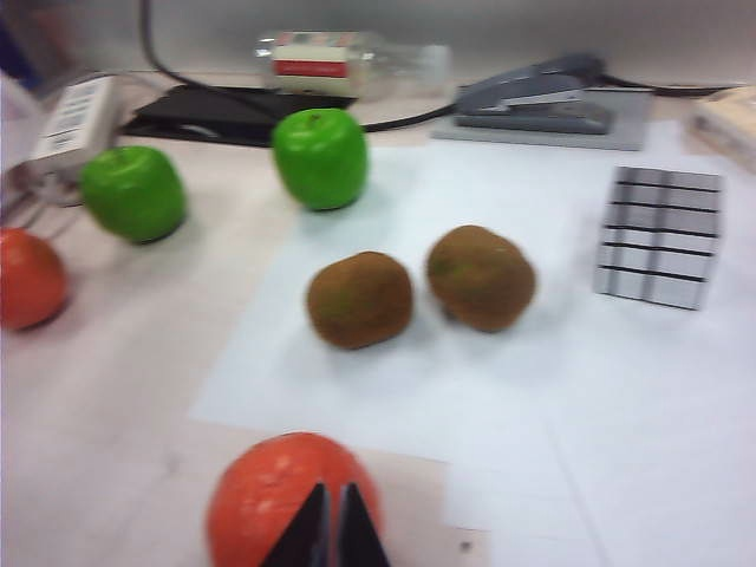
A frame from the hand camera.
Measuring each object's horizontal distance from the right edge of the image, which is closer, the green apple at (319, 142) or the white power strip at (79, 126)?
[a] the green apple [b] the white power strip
a
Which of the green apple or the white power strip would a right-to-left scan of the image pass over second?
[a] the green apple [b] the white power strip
b
